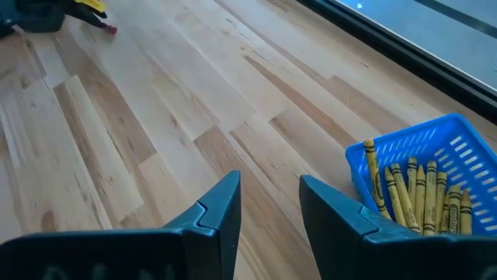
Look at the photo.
the blue basket located at (443, 140) camera depth:
245 millimeters
gripper tip distance to the yellow crayon located at (368, 142):
146 millimeters
lateral move to align with the blue basket located at (443, 140):
right: 175 millimeters
